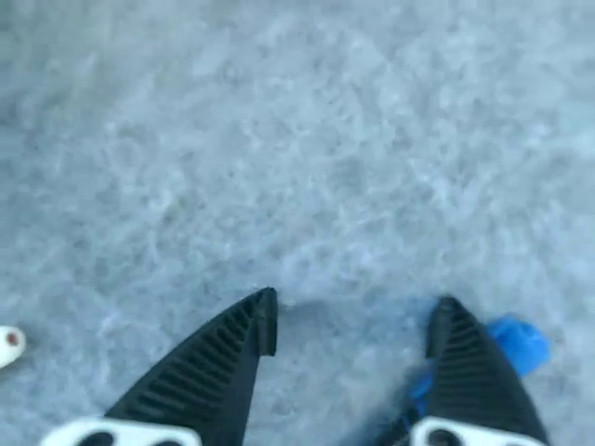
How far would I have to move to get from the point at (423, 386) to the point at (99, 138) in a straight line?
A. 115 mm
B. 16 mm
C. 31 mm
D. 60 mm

A. 115 mm

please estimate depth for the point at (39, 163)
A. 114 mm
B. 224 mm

A. 114 mm

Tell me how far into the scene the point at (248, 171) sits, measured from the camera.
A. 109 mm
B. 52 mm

A. 109 mm

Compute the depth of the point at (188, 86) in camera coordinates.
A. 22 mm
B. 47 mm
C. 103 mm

C. 103 mm

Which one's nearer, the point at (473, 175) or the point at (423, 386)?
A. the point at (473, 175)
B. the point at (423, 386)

A. the point at (473, 175)

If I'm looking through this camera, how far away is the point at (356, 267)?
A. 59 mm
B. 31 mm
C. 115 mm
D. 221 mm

C. 115 mm

